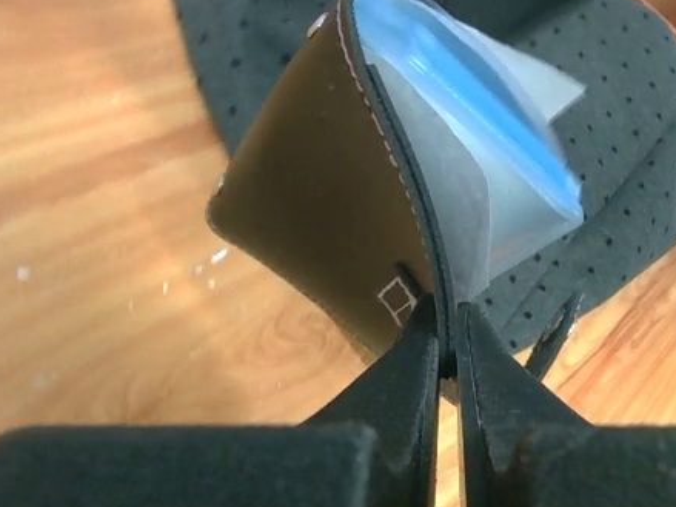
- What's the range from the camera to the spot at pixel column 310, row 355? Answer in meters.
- about 0.287 meters
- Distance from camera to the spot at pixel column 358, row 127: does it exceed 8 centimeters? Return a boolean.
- true
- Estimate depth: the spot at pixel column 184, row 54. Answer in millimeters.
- about 332 millimeters
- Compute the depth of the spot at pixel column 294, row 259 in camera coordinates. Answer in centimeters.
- about 14.7 centimeters
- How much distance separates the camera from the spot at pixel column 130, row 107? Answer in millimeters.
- about 307 millimeters
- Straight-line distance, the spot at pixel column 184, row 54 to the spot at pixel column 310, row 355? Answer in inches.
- about 6.2 inches
